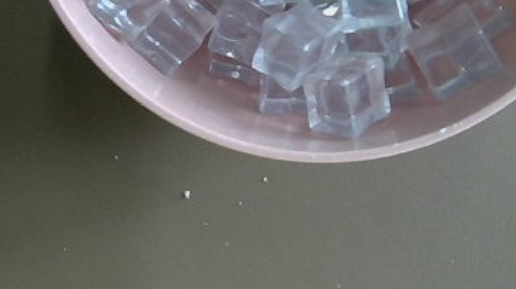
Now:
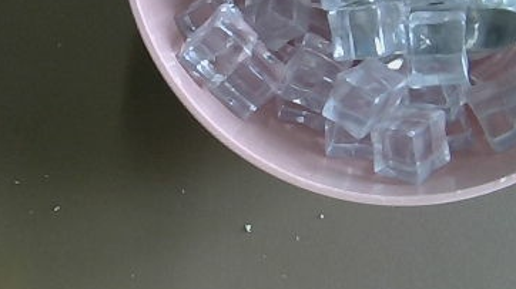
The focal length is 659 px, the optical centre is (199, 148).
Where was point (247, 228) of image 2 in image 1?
[186, 194]
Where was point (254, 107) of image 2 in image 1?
[180, 61]
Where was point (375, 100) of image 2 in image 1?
[305, 47]
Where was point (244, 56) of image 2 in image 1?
[163, 4]
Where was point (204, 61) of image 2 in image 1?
[122, 12]
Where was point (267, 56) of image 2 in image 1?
[193, 5]
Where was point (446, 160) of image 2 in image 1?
[387, 112]
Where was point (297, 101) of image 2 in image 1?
[229, 55]
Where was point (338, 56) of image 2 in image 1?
out of view
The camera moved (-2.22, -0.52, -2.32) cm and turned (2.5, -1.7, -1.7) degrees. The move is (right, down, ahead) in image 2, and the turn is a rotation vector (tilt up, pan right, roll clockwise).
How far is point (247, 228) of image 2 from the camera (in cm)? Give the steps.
In image 1: (186, 194)
Lens distortion: small
Without the rotation = (186, 194) rotated by (-2.5, 1.7, 1.7) degrees = (204, 223)
Parallax in x = 204 - 247 = -43 px
Pixels from centre = 204 - 199 = 5 px
Depth = (focal length * move right - pixels from centre * move ahead) / parallax = (659 * (-2.22) - 5 * (-2.32)) / (-43) = (-1462.98 - (-11.6)) / (-43) = -1451.38 / (-43) = 33.8 cm
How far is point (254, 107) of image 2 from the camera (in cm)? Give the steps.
In image 1: (180, 61)
Lens distortion: small
Without the rotation = (180, 61) rotated by (-2.5, 1.7, 1.7) degrees = (202, 90)
Parallax in x = 202 - 254 = -52 px
Pixels from centre = 202 - 199 = 3 px
Depth = (focal length * move right - pixels from centre * move ahead) / parallax = (659 * (-2.22) - 3 * (-2.32)) / (-52) = (-1462.98 - (-6.96)) / (-52) = -1456.02 / (-52) = 28.0 cm
